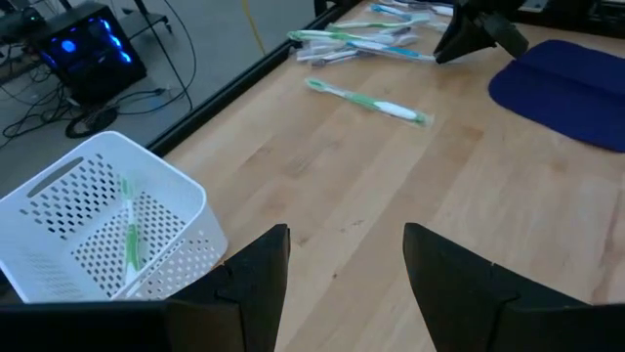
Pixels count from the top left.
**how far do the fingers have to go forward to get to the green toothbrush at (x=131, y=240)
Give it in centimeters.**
Roughly 20.3 centimeters ahead of the tips.

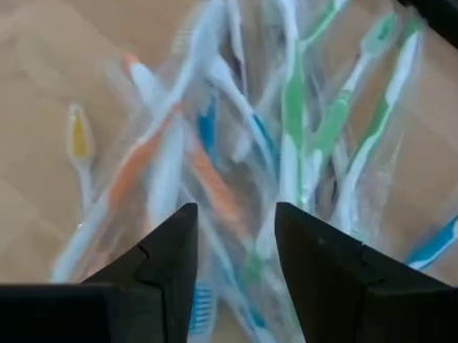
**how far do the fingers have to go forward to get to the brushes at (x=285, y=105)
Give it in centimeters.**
Roughly 8.0 centimeters ahead of the tips.

